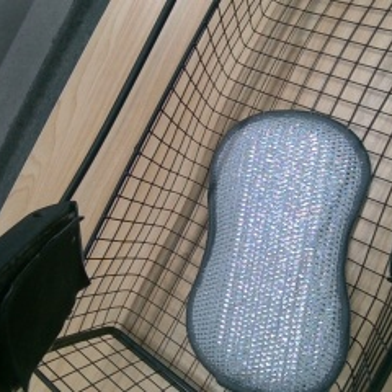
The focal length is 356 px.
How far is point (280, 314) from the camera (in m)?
0.202
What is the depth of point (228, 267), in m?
0.219
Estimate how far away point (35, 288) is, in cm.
7.0
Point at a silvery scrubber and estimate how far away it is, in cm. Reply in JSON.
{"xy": [283, 249], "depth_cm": 20.8}
